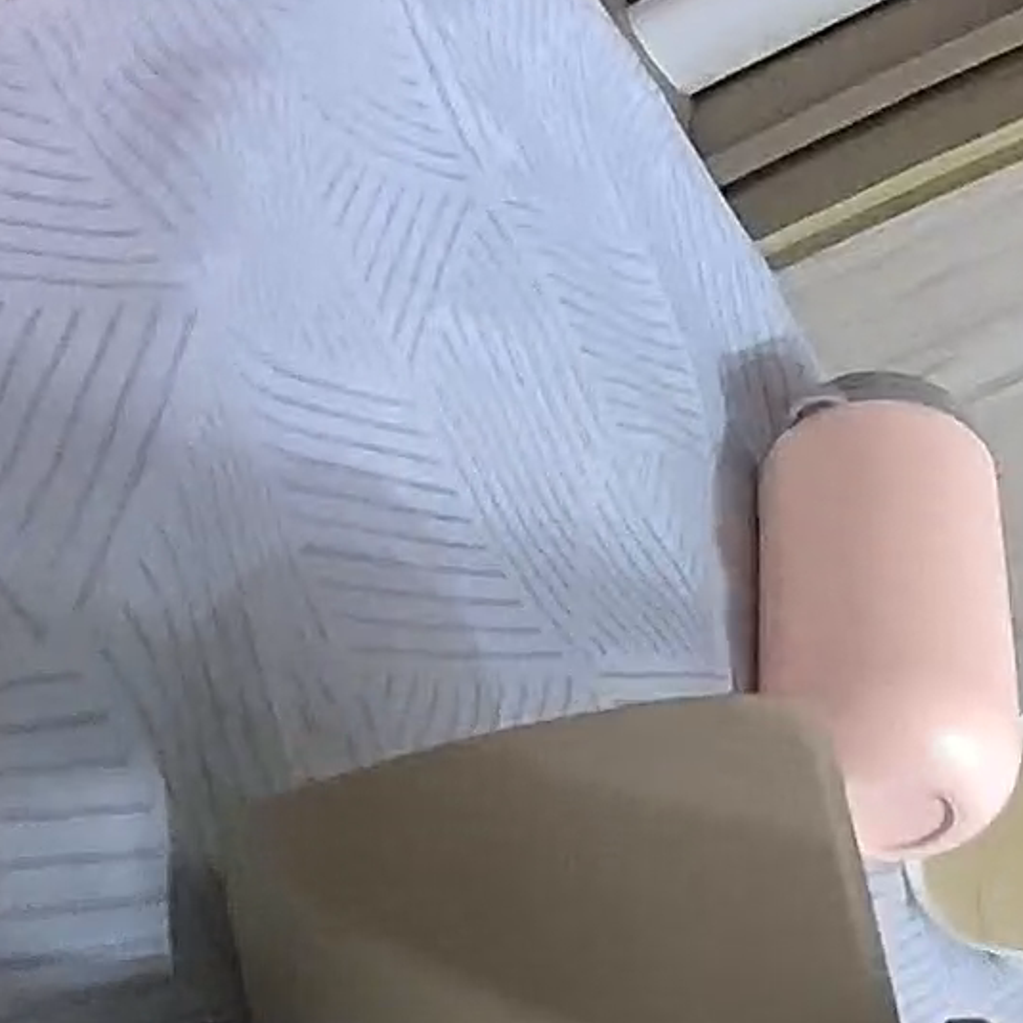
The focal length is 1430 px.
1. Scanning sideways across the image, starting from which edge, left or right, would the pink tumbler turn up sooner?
right
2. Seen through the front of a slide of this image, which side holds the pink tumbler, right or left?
right
